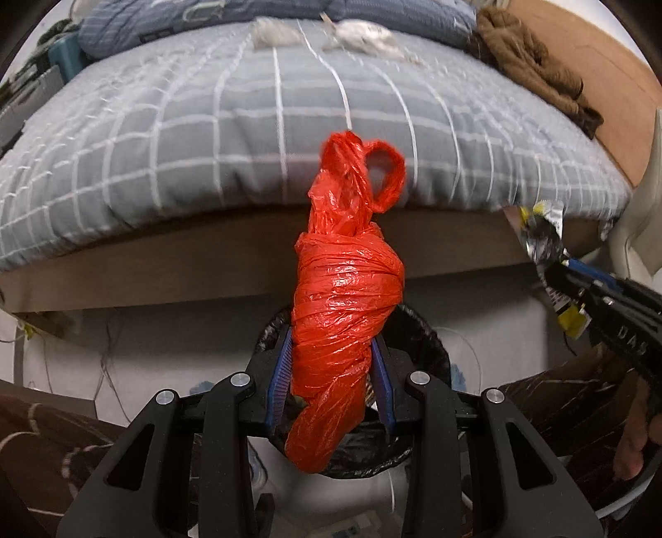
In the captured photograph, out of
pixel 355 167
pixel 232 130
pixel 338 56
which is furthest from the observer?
pixel 338 56

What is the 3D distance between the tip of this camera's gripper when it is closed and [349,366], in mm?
33

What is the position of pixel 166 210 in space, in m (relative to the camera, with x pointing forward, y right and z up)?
(0.155, -0.118, 0.045)

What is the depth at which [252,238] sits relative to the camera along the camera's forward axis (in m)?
0.240

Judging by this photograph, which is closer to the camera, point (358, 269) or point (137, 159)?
point (358, 269)

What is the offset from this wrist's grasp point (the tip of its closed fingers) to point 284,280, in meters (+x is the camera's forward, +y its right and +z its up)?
(0.204, -0.058, 0.023)

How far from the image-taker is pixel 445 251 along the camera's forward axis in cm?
33.8

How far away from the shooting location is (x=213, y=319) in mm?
577

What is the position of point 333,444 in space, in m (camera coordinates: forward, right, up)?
(0.094, 0.002, -0.076)

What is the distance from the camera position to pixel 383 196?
0.450ft

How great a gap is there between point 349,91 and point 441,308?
2.041ft

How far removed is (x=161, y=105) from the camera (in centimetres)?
14.1

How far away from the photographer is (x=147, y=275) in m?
0.258

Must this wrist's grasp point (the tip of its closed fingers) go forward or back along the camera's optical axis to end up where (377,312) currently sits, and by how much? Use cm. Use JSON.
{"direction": "back", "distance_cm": 2.5}

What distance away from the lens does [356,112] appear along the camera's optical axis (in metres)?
0.160

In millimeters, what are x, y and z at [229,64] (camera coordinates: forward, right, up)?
(207, -117, 243)

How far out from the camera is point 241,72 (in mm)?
174

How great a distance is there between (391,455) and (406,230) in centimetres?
29.8

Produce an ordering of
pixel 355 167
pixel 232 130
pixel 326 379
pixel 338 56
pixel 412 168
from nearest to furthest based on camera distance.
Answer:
1. pixel 326 379
2. pixel 355 167
3. pixel 232 130
4. pixel 412 168
5. pixel 338 56

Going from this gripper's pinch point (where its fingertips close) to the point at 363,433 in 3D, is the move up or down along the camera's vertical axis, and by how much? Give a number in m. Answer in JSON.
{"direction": "down", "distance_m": 0.258}

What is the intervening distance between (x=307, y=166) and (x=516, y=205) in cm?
23.3

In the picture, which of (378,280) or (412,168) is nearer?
(378,280)

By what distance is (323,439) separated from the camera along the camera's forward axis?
0.303ft

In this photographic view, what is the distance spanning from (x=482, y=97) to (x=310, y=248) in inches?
14.02

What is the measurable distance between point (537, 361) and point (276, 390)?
0.932 meters

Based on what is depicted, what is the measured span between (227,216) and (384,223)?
154mm

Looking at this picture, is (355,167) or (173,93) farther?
(173,93)
